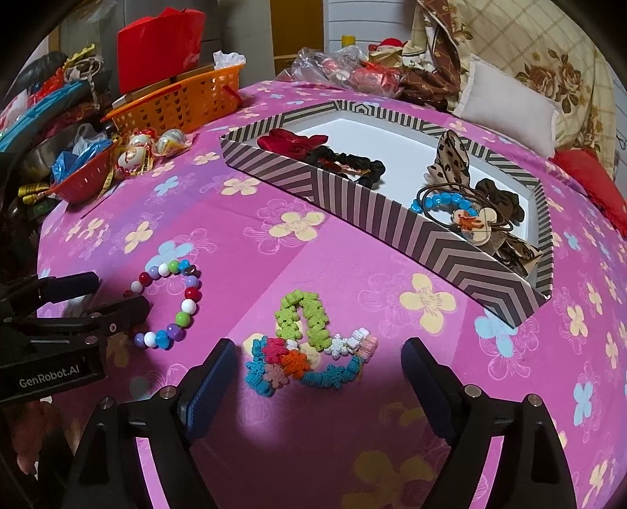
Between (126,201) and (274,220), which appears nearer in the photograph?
(274,220)

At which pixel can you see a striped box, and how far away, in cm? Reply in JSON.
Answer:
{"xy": [392, 219], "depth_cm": 14.5}

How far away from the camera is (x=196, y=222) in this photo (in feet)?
0.625

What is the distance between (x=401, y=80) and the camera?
0.616 m

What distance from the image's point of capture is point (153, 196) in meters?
0.229

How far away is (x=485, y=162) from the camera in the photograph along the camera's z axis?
0.233m

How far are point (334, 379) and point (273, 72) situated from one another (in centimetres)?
159.0

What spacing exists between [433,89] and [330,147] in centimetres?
67.4

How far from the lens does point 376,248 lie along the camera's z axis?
0.539 ft

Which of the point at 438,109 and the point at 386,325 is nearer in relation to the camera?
the point at 386,325

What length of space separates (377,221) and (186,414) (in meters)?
0.150

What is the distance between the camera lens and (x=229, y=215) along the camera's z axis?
192mm

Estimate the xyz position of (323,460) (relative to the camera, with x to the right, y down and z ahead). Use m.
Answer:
(0.004, 0.083, 0.087)

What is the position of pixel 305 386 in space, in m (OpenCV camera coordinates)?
(-0.005, 0.053, 0.110)

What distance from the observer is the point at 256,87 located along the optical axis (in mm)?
547

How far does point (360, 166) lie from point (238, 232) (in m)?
0.127

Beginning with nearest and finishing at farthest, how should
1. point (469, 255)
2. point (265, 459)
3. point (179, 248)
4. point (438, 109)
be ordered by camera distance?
point (265, 459)
point (469, 255)
point (179, 248)
point (438, 109)

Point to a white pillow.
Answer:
(510, 106)

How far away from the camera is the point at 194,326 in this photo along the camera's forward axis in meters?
0.130
